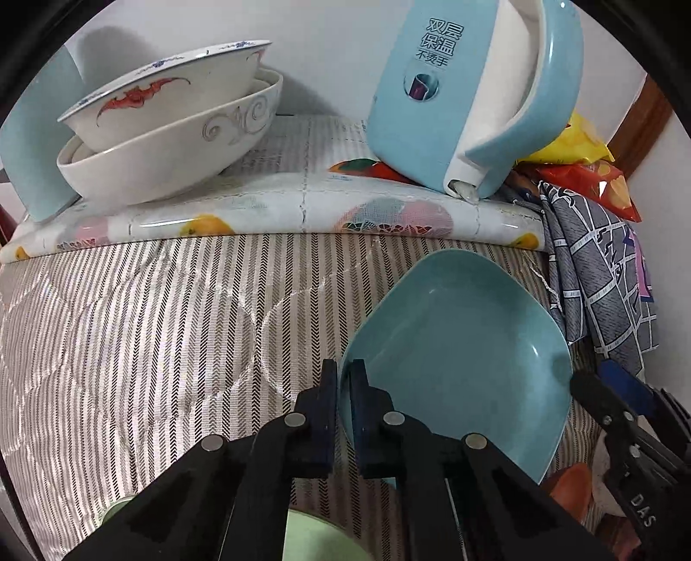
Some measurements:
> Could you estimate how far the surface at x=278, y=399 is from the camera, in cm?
It's 12.7cm away.
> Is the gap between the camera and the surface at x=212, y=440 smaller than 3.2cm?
No
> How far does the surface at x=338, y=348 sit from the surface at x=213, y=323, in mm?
About 73mm, straight-line.
